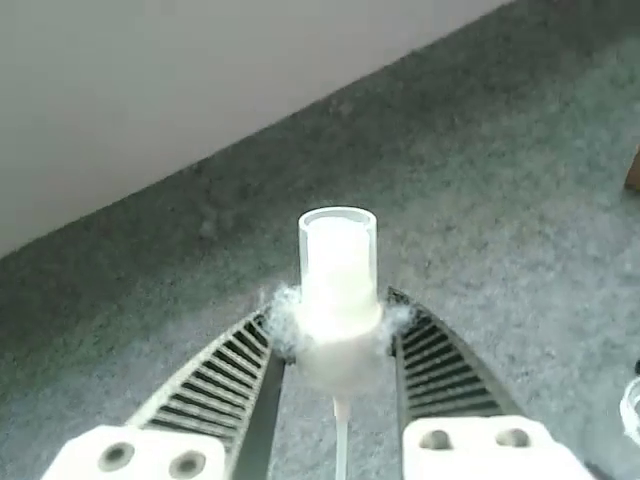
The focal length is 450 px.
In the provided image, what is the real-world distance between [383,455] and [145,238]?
285 mm

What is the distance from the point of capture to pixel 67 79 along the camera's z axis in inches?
14.03

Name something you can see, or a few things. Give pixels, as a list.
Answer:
- thin tube (340, 440)

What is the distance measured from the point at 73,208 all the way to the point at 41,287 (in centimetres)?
8.2

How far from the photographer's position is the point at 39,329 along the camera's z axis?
0.41 metres

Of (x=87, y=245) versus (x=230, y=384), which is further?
(x=87, y=245)

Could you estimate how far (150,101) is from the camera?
39.4cm

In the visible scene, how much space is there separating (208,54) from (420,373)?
35.7cm

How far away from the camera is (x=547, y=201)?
331 mm

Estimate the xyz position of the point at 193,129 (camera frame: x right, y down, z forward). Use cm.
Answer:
(-12.1, -10.5, 42.9)

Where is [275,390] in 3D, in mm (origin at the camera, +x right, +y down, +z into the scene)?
(-11, 37, 111)

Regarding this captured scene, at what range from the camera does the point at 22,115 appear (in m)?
0.37

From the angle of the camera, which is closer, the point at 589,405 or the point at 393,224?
the point at 589,405

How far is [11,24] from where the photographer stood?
1.025 feet

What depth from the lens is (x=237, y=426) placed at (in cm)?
8.7

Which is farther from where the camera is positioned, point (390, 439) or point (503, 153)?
point (503, 153)

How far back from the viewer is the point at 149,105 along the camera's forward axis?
1.303 feet

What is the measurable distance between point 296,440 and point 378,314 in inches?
8.81
